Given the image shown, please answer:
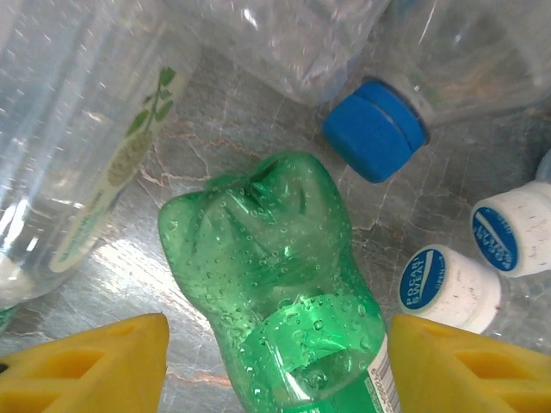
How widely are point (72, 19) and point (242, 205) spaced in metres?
0.06

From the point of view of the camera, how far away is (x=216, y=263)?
94 mm

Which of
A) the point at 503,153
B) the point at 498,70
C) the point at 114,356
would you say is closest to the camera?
the point at 114,356

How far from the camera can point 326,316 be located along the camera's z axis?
96 mm

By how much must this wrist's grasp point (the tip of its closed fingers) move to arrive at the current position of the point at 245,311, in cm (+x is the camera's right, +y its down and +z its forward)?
(-1.0, -0.4, 0.3)

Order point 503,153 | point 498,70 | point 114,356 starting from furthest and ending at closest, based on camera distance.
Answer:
point 503,153 > point 498,70 > point 114,356

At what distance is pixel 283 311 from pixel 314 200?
3.3 cm

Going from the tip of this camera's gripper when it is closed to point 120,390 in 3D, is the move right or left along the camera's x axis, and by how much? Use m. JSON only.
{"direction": "left", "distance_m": 0.032}

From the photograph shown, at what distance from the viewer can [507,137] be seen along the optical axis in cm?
14.7

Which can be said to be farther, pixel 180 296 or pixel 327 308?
pixel 180 296

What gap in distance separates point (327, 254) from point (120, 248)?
98mm

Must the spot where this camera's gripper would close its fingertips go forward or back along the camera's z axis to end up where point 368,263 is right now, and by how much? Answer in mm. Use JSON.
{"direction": "forward", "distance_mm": 61}

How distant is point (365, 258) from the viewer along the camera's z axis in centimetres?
15.4

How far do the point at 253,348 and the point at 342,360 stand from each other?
1.02 inches

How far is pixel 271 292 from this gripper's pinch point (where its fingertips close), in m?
0.01

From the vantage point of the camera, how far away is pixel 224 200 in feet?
0.31

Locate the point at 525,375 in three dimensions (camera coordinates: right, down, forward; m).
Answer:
(0.046, 0.032, 0.062)

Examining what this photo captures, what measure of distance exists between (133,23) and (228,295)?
74mm

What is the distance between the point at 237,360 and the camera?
0.10m

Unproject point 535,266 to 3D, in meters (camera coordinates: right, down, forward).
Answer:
(0.087, 0.021, 0.113)

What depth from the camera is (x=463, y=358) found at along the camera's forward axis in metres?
0.07

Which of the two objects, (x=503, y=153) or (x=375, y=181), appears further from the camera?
(x=503, y=153)

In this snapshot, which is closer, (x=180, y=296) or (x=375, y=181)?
(x=375, y=181)

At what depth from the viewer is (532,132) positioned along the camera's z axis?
0.15 meters

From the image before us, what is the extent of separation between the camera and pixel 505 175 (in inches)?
5.92

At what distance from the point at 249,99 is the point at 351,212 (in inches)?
2.57

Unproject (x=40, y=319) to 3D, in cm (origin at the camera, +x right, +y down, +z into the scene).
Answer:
(-10.8, 5.2, 15.0)
